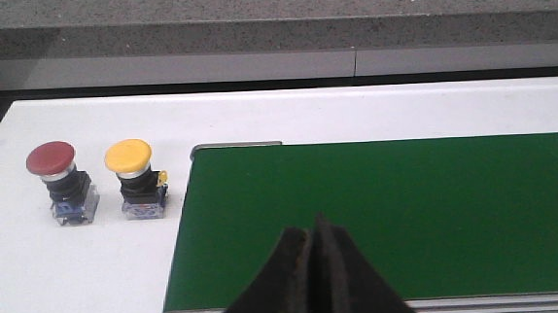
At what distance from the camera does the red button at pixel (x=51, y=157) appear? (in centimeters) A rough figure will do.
Roughly 40 cm.
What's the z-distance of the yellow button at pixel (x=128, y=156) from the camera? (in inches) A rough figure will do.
Roughly 16 in.
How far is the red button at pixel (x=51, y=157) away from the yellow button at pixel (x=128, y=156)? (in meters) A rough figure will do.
Roughly 0.06 m.
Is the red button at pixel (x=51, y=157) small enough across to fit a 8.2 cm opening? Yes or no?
Yes.
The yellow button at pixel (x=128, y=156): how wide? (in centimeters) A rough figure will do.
Roughly 4 cm.
